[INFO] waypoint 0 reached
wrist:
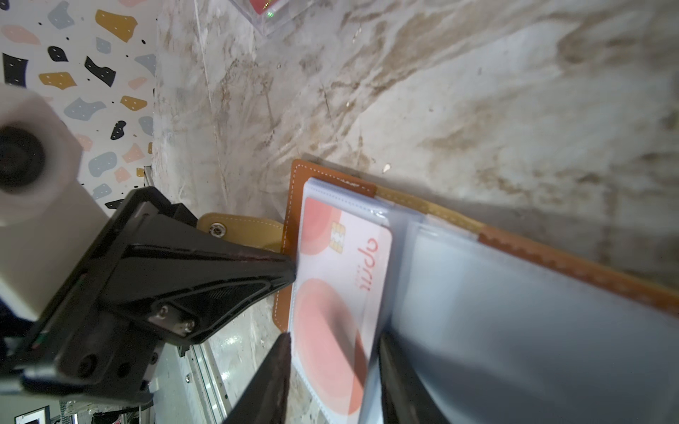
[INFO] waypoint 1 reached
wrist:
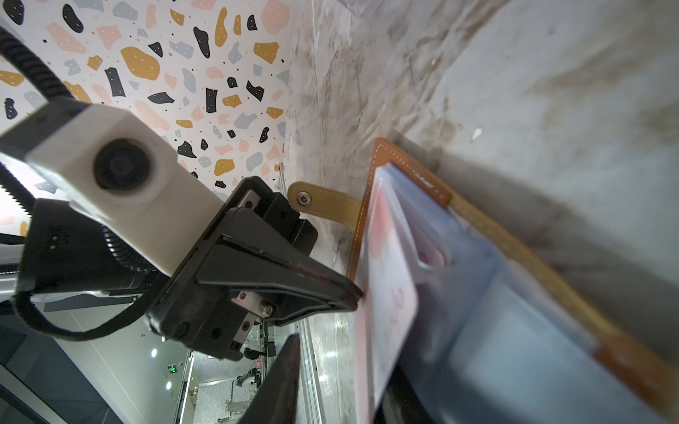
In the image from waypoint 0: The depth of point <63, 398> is 0.098 m.
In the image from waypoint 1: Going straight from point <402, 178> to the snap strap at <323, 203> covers 0.071 m.
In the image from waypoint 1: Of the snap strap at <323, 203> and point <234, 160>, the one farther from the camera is point <234, 160>.
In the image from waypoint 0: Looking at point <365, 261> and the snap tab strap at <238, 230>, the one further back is the snap tab strap at <238, 230>.
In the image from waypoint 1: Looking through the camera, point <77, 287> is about 0.148 m away.
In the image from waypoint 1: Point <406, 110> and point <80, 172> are 0.125 m apart.
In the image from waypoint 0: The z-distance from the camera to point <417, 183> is 0.089 m.
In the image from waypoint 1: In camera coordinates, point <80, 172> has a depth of 0.081 m.
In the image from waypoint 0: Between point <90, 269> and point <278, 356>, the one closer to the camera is point <278, 356>.
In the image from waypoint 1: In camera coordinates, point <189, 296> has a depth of 0.121 m.
